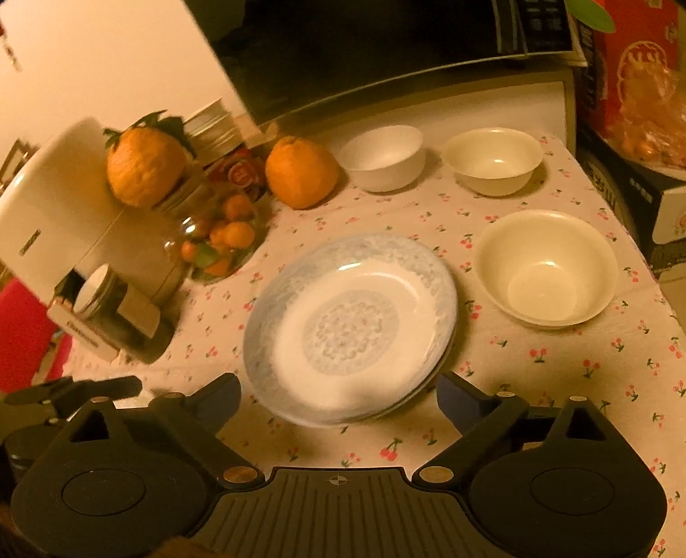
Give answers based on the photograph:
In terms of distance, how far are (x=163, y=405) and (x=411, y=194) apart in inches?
14.37

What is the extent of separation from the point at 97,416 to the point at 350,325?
222 millimetres

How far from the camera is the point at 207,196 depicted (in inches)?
15.12

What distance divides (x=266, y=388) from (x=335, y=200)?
0.903 ft

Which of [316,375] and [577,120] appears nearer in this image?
[316,375]

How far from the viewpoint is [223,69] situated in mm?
347

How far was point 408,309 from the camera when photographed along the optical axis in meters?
0.265

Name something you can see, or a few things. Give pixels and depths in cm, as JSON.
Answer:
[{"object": "desk", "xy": [562, 372], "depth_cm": 19.5}, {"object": "large cream bowl", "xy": [547, 267], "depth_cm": 25.3}, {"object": "white bowl", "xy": [383, 156], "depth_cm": 43.6}, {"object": "loose orange", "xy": [300, 179], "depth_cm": 40.5}, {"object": "smaller cream bowl", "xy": [494, 160], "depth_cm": 36.5}]

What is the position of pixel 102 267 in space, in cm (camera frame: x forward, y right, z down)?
(32.6, -28.6, -1.7)

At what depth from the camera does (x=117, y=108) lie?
0.493 metres

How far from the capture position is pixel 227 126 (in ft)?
1.365

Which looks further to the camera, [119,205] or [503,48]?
[119,205]

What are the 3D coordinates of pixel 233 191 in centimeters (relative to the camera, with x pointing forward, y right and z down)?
(41.8, -14.4, -11.7)

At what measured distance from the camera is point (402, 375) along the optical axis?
22.7cm

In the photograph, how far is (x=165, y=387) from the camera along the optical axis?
328 millimetres

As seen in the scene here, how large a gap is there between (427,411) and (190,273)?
1.212 feet

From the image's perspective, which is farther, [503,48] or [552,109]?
[552,109]

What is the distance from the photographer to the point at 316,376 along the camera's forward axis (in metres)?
0.254
